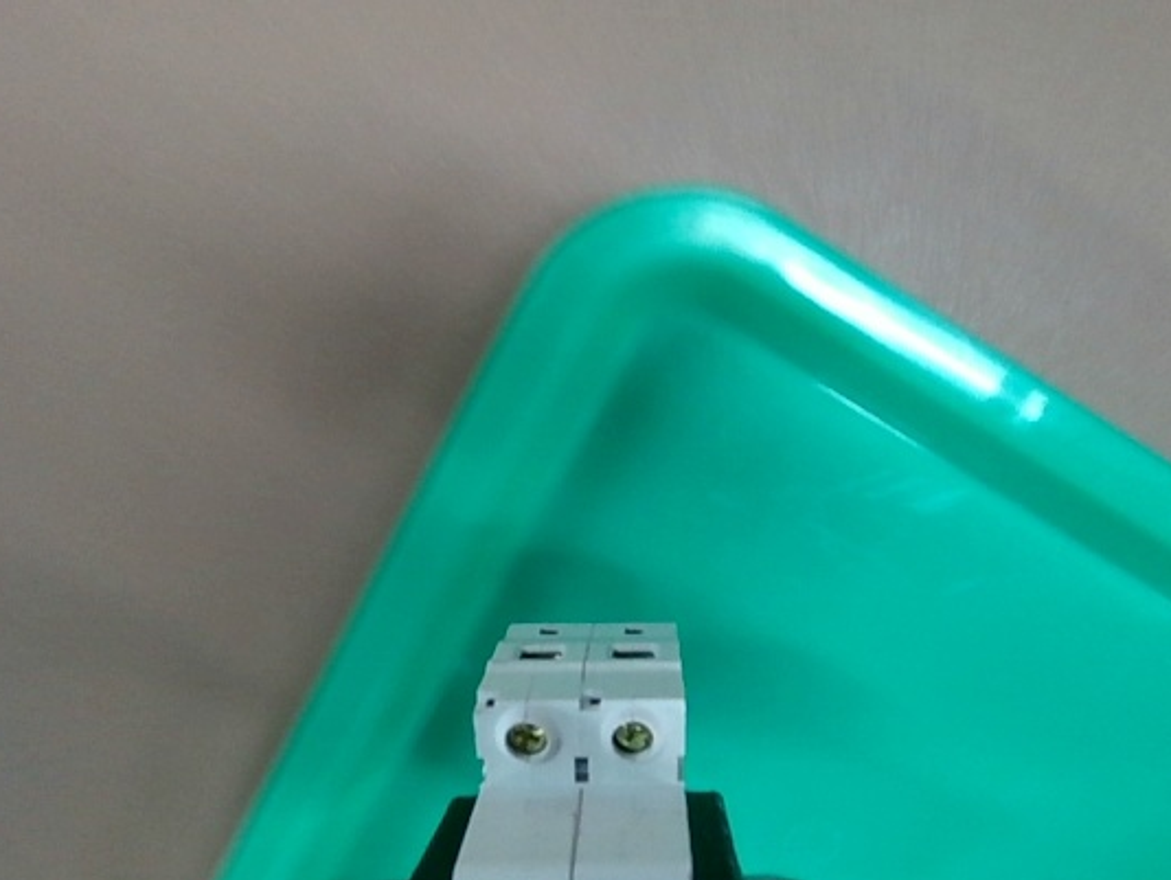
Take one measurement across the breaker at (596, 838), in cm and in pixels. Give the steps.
Real span: about 3.5 cm
Endpoints: (465, 838), (687, 838)
Span in pixels = 687 - 465 = 222 px
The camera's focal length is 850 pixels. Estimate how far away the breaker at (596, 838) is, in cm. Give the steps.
Distance = focal length * real span / span in pixels = 850 * 3.5 / 222 = 13.4 cm
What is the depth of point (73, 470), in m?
0.218
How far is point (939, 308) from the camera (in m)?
0.200
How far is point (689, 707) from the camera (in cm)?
23.0
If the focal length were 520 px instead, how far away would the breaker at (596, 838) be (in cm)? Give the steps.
Distance = focal length * real span / span in pixels = 520 * 3.5 / 222 = 8.2 cm
